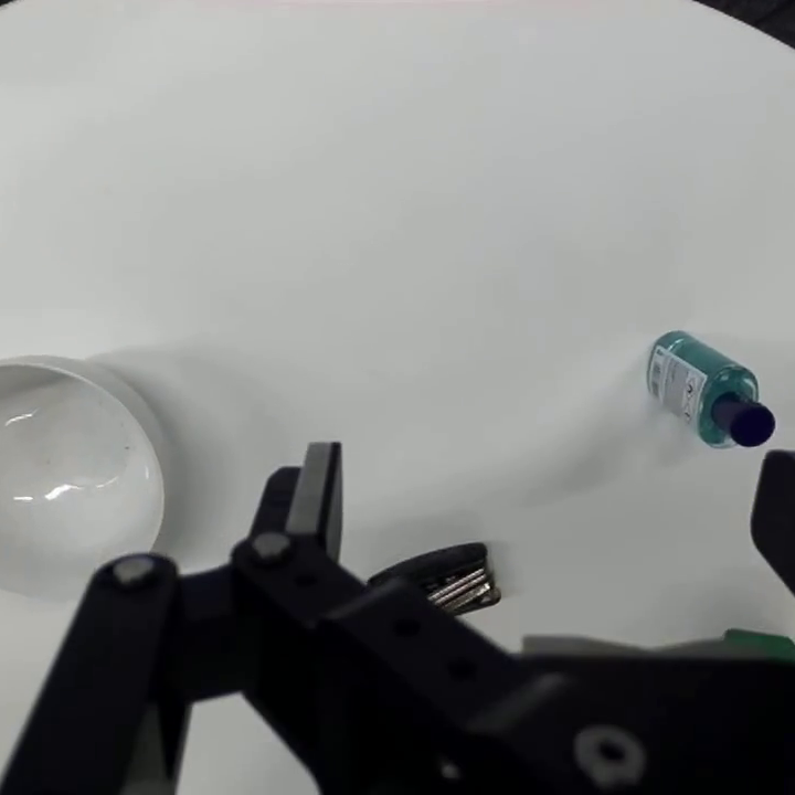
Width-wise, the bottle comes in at 4.3 cm.
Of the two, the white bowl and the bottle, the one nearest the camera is the bottle.
